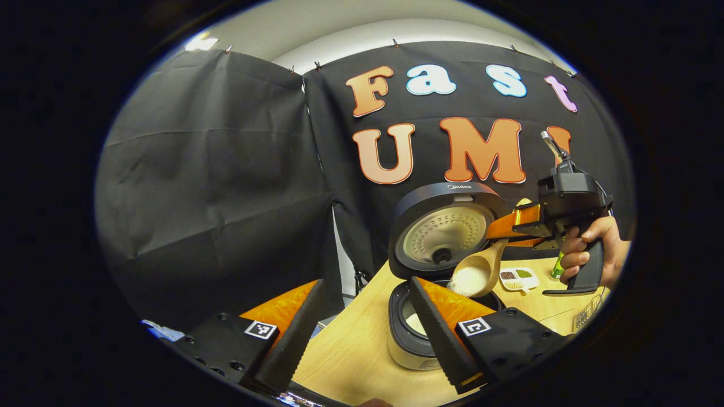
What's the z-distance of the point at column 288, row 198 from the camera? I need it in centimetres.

Somewhere near 73.7 centimetres.

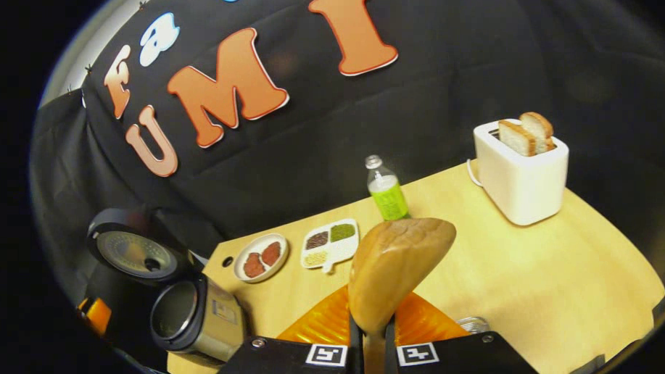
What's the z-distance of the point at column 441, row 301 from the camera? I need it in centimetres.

Somewhere near 30.6 centimetres.

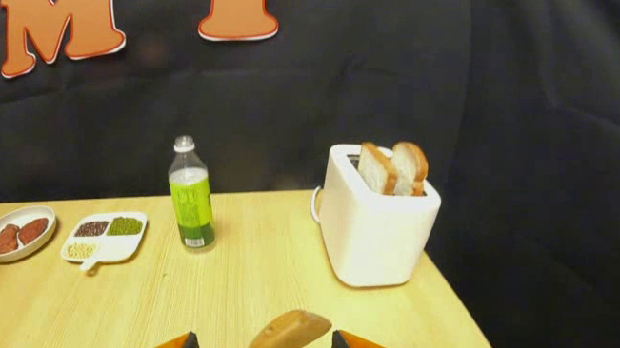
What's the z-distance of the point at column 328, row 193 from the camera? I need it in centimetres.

Somewhere near 51.9 centimetres.

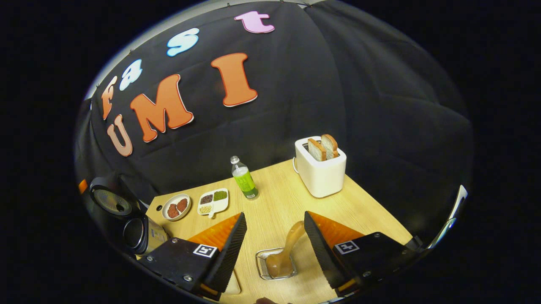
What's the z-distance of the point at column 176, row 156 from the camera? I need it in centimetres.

Somewhere near 61.7 centimetres.

